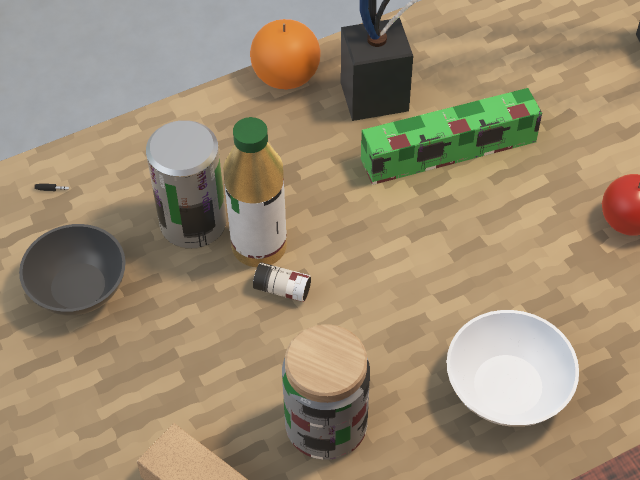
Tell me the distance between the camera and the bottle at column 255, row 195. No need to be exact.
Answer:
approximately 1.1 meters
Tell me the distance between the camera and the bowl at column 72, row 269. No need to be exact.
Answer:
approximately 1.2 meters
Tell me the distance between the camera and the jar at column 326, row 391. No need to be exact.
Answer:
approximately 1.0 meters
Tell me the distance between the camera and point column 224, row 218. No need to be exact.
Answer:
approximately 1.2 meters
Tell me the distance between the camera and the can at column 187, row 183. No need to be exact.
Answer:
approximately 1.1 meters
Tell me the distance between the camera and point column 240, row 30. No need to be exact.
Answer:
approximately 2.3 meters
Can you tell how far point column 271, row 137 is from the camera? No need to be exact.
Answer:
approximately 1.3 meters
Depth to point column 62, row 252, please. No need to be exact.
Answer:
approximately 1.2 meters
